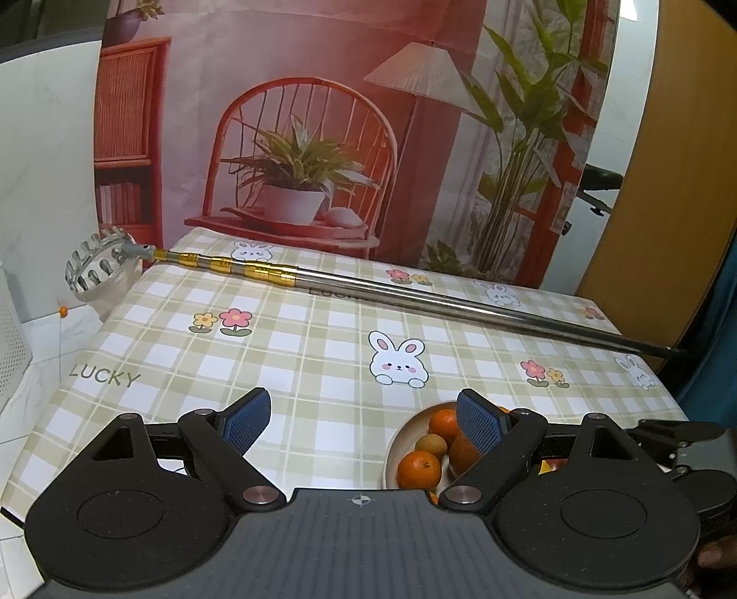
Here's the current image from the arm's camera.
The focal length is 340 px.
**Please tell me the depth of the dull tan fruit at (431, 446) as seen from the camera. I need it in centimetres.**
28.3 centimetres.

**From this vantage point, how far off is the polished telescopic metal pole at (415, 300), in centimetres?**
50.4 centimetres.

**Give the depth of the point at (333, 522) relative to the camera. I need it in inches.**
2.1 inches.

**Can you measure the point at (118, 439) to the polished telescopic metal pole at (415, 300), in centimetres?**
45.7 centimetres.

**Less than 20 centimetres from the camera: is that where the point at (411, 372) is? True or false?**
False.

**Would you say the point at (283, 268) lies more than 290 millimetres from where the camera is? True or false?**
True.

